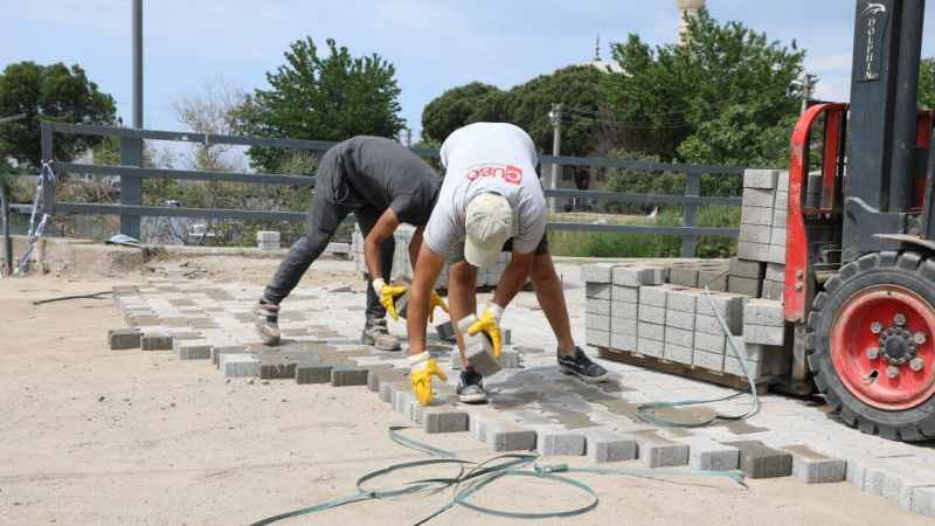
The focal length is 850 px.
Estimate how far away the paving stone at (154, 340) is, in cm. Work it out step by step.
Endpoints: (141, 342), (173, 342)
Physical size ≈ 21.0 cm
Size in pixels = 173 − 141 = 32 px
Distance = focal length × physical size ÷ size in pixels = 850 × 21.0 ÷ 32 = 557.8 cm
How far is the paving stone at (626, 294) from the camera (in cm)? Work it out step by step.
Endpoints: (611, 293), (638, 295)
Physical size ≈ 16.7 cm
Size in pixels = √((638 − 611)² + (295 − 293)²) = 27 px
Distance = focal length × physical size ÷ size in pixels = 850 × 16.7 ÷ 27 = 525.7 cm
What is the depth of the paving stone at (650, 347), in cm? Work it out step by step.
Endpoints: (637, 346), (664, 350)
Physical size ≈ 16.3 cm
Size in pixels = √((664 − 637)² + (350 − 346)²) = 27 px
Distance = focal length × physical size ÷ size in pixels = 850 × 16.3 ÷ 27 = 513.1 cm
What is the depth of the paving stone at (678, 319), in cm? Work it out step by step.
Endpoints: (666, 317), (694, 322)
Physical size ≈ 16.7 cm
Size in pixels = √((694 − 666)² + (322 − 317)²) = 28 px
Distance = focal length × physical size ÷ size in pixels = 850 × 16.7 ÷ 28 = 507.0 cm
